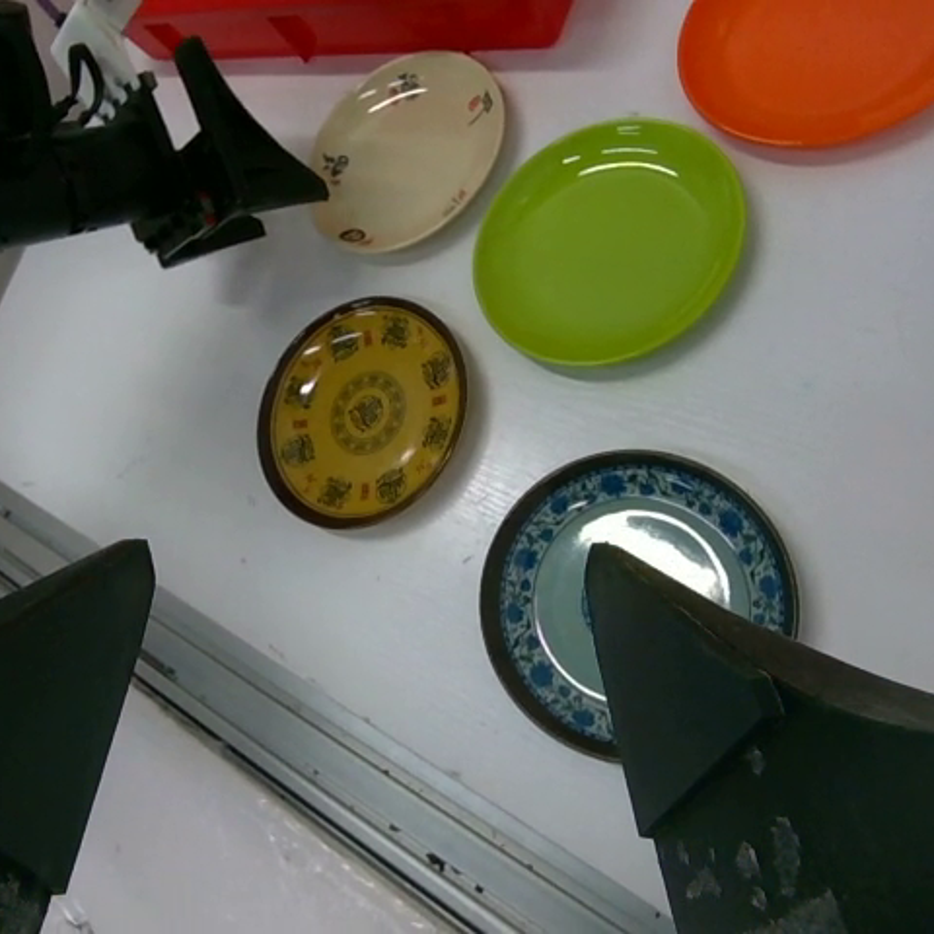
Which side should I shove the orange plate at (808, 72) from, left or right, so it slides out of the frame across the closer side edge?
Left
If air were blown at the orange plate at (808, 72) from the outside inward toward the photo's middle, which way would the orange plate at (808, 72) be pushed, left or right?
Left
